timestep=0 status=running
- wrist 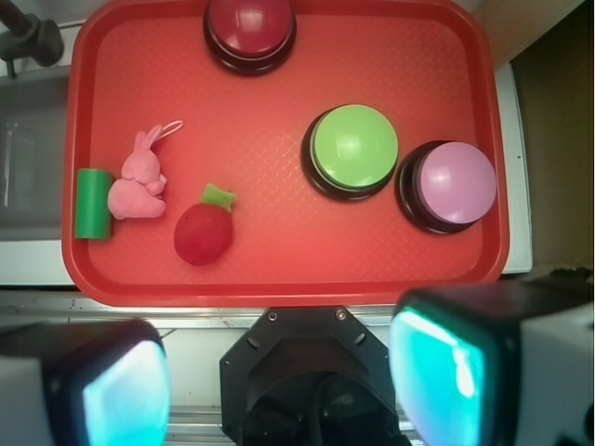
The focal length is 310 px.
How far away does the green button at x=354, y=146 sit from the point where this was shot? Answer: about 26.1 cm
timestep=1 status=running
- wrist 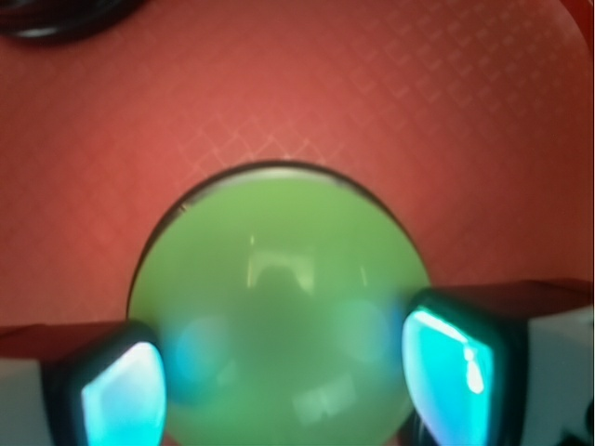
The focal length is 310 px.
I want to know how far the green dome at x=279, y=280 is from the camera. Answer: about 8.2 cm
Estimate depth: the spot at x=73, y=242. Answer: about 9.7 cm
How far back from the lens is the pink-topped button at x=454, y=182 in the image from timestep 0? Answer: about 26.1 cm
